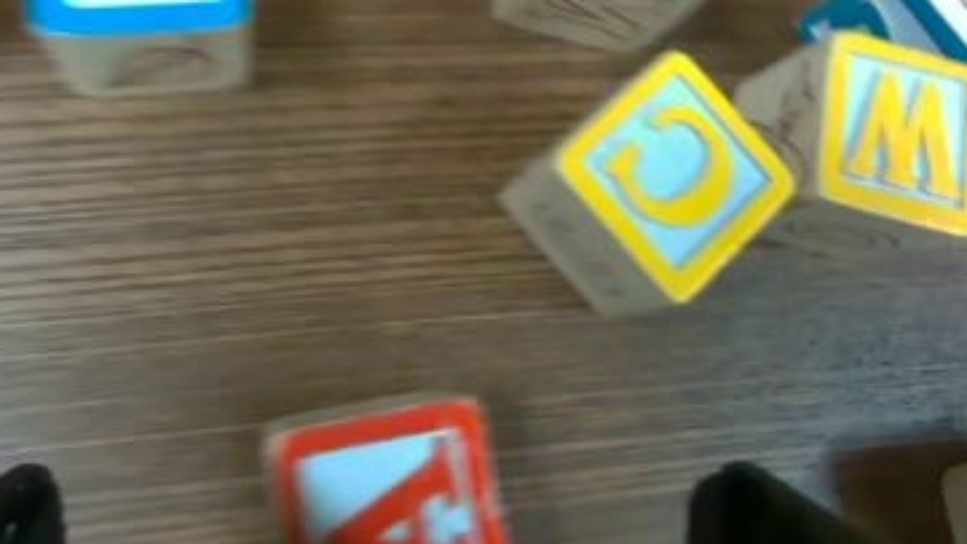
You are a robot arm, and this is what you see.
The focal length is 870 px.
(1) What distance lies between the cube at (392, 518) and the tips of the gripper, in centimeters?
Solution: 2.7
